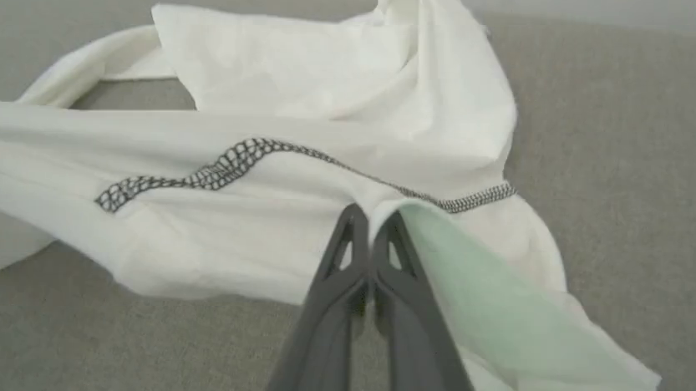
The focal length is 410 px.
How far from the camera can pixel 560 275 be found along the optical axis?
0.631ft

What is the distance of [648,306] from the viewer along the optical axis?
18.2 centimetres

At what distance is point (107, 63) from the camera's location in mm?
322

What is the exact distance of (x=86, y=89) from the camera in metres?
0.32

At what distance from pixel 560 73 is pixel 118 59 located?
0.33m

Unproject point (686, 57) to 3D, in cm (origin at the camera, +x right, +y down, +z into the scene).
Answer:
(23.5, -9.5, 26.2)

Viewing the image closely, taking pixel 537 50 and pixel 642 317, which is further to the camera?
pixel 537 50

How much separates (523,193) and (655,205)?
67 mm

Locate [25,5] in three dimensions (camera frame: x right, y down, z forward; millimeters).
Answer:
(-336, -198, 423)

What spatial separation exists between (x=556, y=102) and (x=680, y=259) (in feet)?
0.37

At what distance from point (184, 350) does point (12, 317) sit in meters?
0.11

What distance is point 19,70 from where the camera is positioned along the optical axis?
35.3 cm

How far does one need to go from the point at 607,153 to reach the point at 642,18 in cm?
32.9

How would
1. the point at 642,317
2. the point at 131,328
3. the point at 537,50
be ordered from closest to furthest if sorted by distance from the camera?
1. the point at 642,317
2. the point at 131,328
3. the point at 537,50

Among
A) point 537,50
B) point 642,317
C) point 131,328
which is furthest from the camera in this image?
point 537,50

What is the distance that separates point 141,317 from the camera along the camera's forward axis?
223 mm

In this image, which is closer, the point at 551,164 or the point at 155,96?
the point at 551,164

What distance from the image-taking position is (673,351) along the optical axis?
173 millimetres

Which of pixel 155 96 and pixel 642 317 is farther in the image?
pixel 155 96

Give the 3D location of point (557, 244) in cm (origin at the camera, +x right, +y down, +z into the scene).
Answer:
(10.5, 2.5, 20.2)

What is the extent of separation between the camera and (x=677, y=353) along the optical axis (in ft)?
0.56

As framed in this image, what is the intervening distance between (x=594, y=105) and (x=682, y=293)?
119 mm

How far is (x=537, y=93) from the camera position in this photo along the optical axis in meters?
0.26
